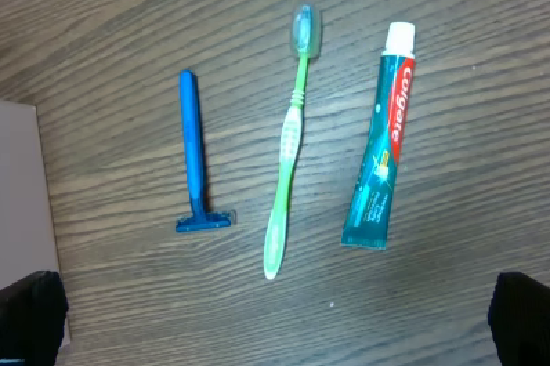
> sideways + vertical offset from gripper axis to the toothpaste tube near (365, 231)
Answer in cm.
right 5.9 cm and down 10.4 cm
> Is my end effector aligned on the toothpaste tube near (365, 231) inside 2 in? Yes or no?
no
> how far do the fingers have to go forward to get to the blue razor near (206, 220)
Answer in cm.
about 18.8 cm
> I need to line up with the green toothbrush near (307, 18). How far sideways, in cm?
right 2.3 cm
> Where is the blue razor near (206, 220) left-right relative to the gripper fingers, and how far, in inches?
left 1.8 in
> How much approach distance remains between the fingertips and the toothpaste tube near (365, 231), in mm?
about 164 mm
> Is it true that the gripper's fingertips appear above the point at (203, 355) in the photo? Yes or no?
yes
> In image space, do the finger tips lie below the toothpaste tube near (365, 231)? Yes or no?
yes
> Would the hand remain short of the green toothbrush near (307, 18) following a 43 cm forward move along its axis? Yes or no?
no
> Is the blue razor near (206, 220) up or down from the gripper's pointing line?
down
